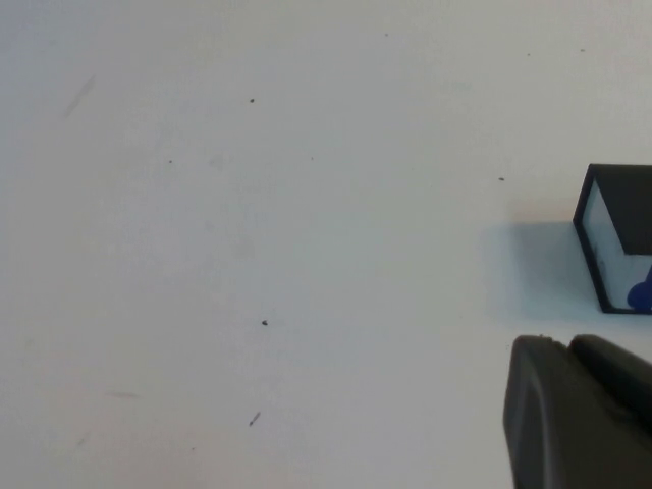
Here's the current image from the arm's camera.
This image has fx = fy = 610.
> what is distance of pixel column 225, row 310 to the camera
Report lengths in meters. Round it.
0.32
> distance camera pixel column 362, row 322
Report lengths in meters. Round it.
0.31
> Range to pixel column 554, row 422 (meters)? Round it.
0.08
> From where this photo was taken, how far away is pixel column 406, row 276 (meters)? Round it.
0.33
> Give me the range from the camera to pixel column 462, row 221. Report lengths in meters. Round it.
0.35
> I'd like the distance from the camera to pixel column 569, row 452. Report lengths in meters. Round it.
0.07
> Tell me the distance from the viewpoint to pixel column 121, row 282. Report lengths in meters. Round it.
0.35
